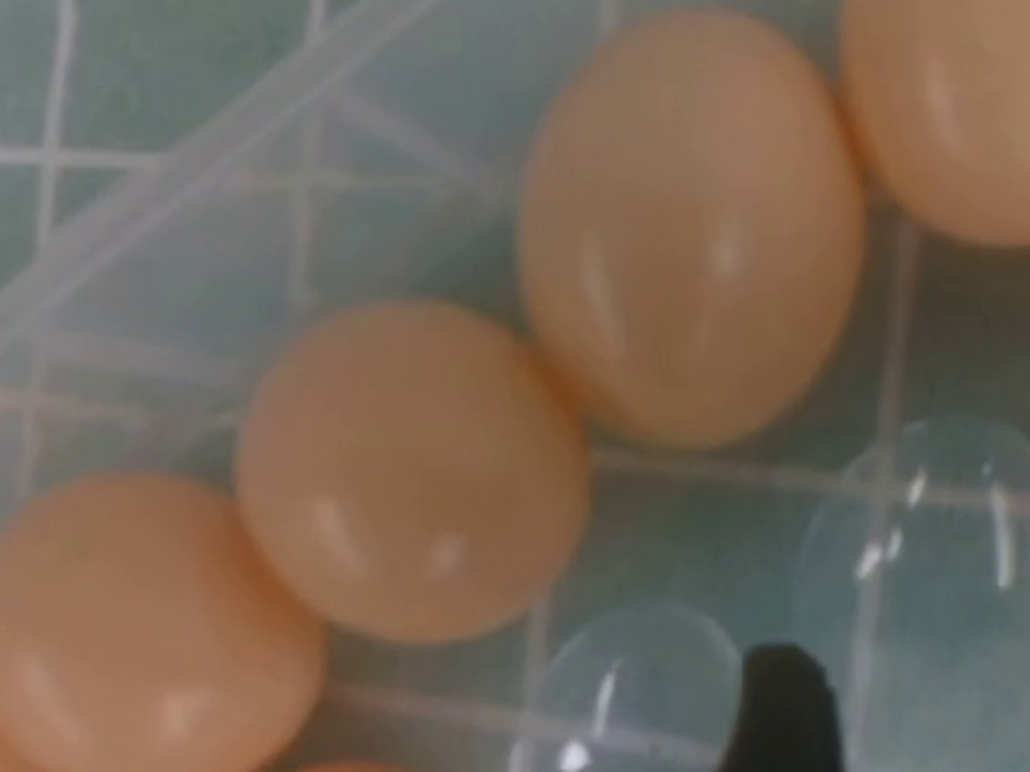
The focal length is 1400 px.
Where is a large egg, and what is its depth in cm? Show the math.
Position in the image: (691, 205)
Opposite edges: (691, 12), (691, 447)
Size in pixels = 447 - 12 = 435 px
Actual size ≈ 5.2 cm
Depth = focal length · actual size / size in pixels = 1400 · 5.2 / 435 = 16.7 cm
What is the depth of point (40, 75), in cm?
23.9
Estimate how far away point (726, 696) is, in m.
0.195
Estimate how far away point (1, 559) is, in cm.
19.2
